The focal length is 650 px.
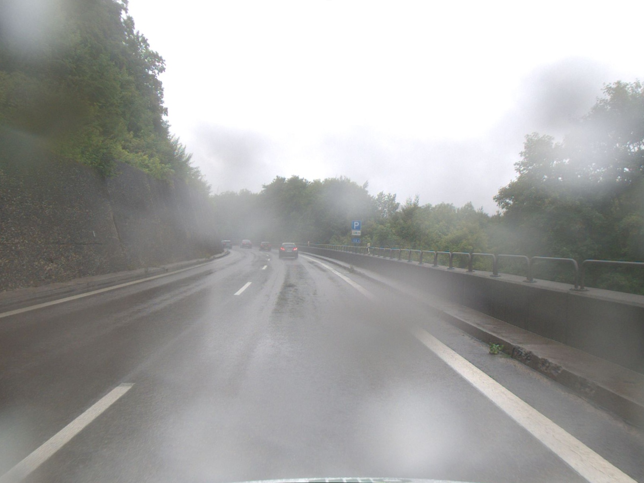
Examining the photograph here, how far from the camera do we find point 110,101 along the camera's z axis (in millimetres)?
61655

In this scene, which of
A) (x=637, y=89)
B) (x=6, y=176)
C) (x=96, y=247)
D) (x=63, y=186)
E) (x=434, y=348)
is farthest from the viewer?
(x=637, y=89)

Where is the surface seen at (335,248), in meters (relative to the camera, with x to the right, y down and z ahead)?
(0.92, 0.41, 42.60)

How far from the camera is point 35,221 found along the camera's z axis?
19075 mm

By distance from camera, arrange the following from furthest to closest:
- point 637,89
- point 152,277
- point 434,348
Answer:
1. point 637,89
2. point 152,277
3. point 434,348

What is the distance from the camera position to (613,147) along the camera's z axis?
30832 mm

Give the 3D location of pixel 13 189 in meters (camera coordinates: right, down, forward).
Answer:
(-8.56, -1.37, 18.08)

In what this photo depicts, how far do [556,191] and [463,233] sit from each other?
4554cm

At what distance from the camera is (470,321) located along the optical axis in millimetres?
11448

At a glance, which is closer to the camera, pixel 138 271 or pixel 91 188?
pixel 91 188

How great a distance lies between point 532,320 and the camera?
32.8ft

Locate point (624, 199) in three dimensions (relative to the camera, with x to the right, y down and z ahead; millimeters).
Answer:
(13522, -1797, 28955)

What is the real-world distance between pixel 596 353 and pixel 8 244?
1469 cm

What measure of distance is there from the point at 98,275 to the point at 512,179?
22460mm

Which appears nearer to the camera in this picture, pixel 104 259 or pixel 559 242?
pixel 104 259

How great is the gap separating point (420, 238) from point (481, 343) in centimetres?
4159

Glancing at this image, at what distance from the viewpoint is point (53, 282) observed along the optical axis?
1923 cm

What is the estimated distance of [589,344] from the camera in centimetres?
825

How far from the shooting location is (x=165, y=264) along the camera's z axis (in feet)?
118

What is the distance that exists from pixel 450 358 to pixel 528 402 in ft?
7.79

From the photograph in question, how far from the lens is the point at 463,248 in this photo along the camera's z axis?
2945 inches

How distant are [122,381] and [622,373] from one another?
534cm

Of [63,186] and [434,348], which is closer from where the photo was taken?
[434,348]
